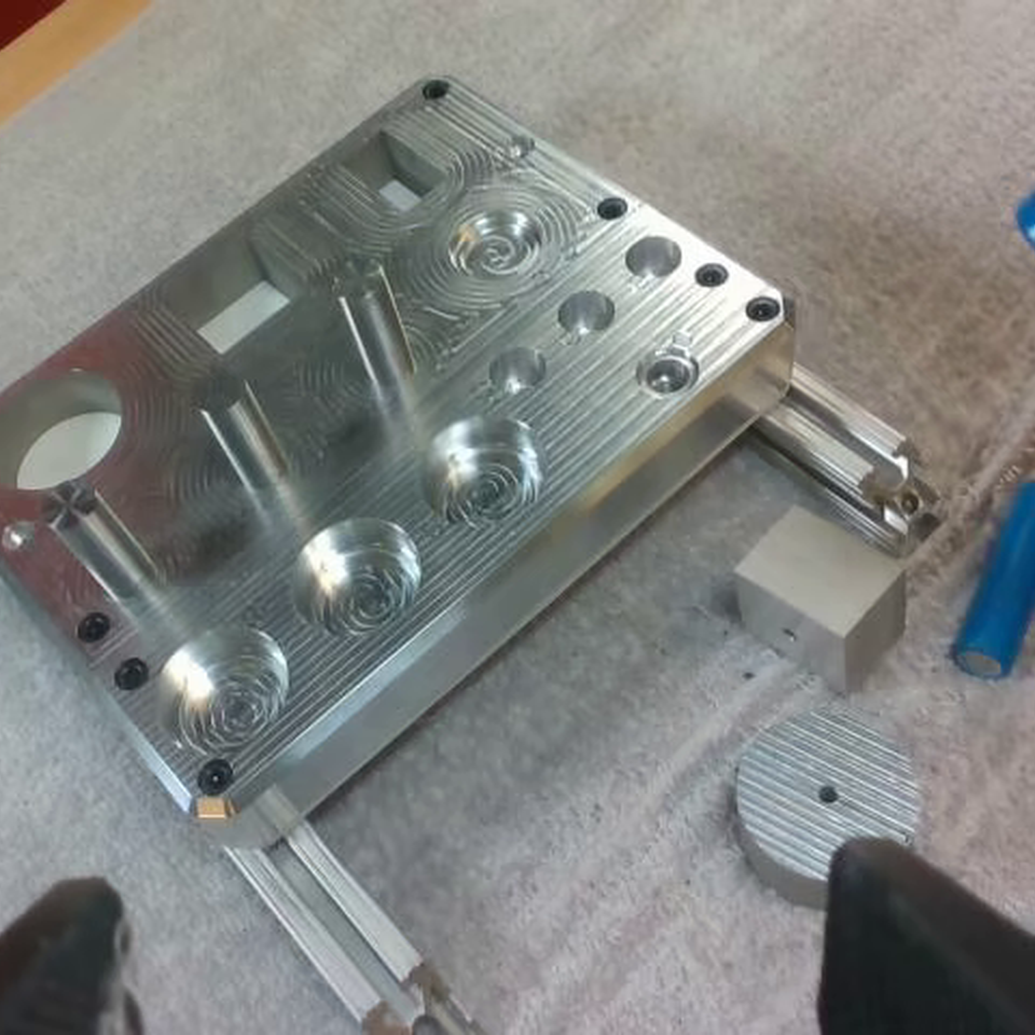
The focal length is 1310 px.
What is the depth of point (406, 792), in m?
0.421
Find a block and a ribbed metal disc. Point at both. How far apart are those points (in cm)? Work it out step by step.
Block: at (824, 598), depth ≈ 38.4 cm
Ribbed metal disc: at (824, 781), depth ≈ 36.9 cm
Gap across the image ≈ 5.1 cm
Depth gap = 38.4 − 36.9 = 1.5 cm
Distance = √(gap across the image² + depth gap²) = √(5.1² + 1.5²) = 5.3 cm
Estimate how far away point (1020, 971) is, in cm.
7.8
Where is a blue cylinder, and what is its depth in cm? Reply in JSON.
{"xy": [986, 647], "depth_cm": 39.3}
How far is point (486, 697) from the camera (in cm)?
43.2
